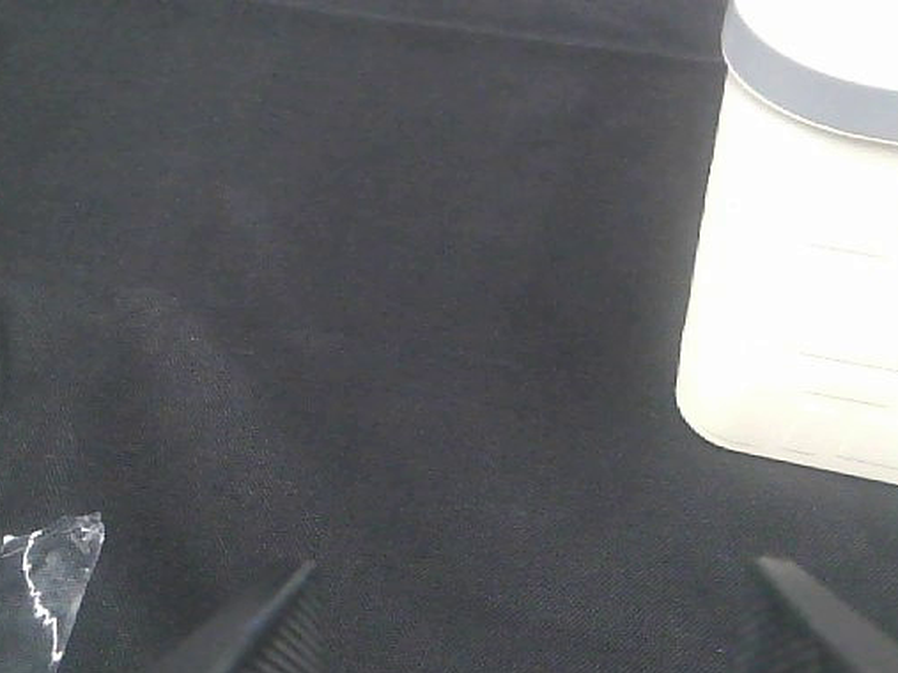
Prompt: Ignoring left-right and up-down, how far ahead of the fingers along the approach axis is the white bin near 882,301? A rough figure will do.
Response: 22 centimeters

Prompt: Relative to my gripper, is the white bin near 882,301 on the left or the right?
Response: right

